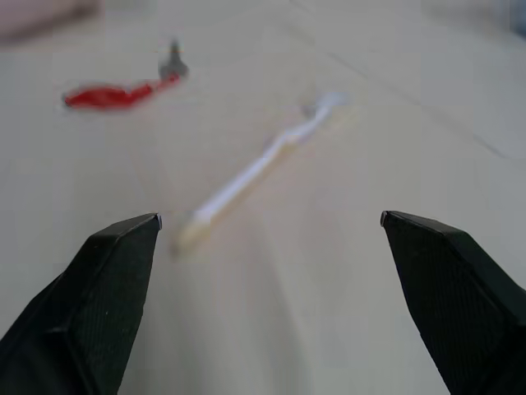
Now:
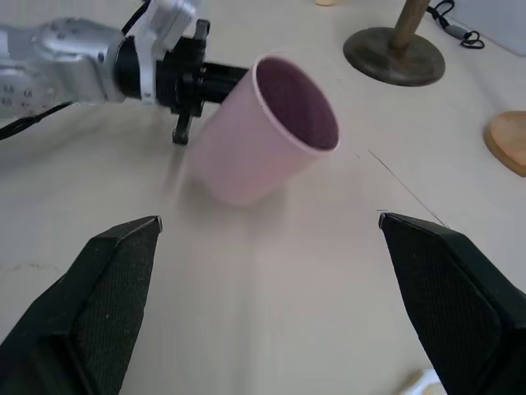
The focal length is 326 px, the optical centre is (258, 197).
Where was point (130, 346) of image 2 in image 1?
on the gripper
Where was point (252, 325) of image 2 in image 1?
[101, 159]
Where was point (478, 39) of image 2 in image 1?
out of view
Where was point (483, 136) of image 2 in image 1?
out of view
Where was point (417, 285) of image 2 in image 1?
on the gripper
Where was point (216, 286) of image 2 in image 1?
[54, 137]
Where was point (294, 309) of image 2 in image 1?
[143, 136]
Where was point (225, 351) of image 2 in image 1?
[75, 188]
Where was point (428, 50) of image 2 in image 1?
out of view
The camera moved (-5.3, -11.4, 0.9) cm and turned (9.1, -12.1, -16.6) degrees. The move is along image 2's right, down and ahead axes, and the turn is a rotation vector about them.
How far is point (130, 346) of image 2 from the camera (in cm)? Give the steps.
Match in image 1: it moves with the camera, so can't triangulate
Estimated depth ~ 7.7 cm
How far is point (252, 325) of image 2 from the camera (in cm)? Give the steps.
Match in image 1: (101, 159)
Lens distortion: small
Without the rotation = (101, 159) rotated by (-9.1, 12.1, 16.6) degrees = (188, 181)
Shift in y = 181 - 325 = -144 px
Pixels from centre = 181 - 197 = -16 px
Depth = (focal length * move down - pixels from centre * move ahead) / shift = (326 * (-11.4) - (-16) * 0.9) / (-144) = (-3716.4 - (-14.4)) / (-144) = -3702 / (-144) = 25.7 cm
